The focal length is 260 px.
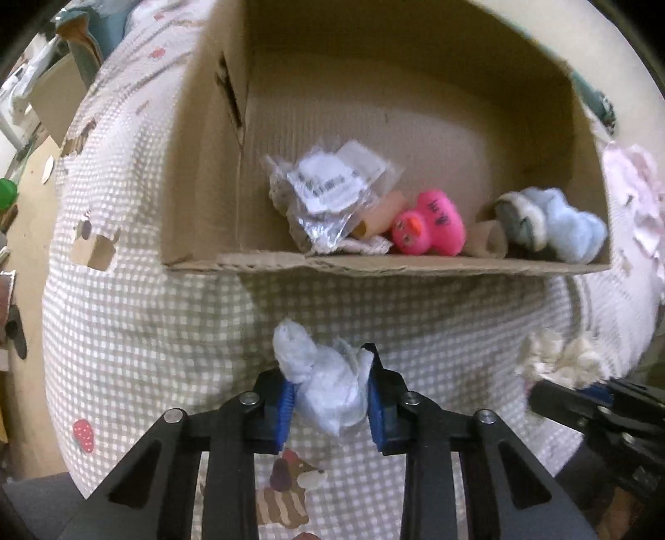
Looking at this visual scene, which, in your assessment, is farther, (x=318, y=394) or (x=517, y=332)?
(x=517, y=332)

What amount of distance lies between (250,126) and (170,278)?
0.115 m

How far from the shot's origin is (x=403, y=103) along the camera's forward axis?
0.165 meters

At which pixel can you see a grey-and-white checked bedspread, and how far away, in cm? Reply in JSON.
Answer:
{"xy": [146, 324], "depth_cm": 11.7}

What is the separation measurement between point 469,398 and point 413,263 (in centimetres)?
12.4

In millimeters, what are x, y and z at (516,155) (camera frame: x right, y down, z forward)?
(195, -133, 190)

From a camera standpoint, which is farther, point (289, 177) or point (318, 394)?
point (289, 177)

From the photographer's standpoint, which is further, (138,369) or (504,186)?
(504,186)

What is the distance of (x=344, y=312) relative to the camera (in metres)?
0.135

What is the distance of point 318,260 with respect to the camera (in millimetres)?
67

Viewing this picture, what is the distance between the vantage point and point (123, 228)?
0.439 feet

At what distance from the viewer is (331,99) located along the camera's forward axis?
6.14 inches

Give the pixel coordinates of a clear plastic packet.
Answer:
(328, 200)

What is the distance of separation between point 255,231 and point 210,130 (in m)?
0.075

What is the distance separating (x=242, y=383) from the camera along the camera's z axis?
0.118 meters

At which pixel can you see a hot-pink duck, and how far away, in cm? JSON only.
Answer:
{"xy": [430, 229], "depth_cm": 13.7}

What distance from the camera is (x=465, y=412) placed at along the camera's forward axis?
13.7cm

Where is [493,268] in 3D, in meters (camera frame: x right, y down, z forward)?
(0.058, -0.005, 0.077)

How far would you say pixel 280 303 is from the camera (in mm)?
131

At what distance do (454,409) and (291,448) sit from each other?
0.104 metres

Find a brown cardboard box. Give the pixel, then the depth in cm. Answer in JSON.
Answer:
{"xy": [200, 175], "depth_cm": 7.5}

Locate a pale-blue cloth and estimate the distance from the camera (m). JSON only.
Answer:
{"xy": [328, 386], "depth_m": 0.094}
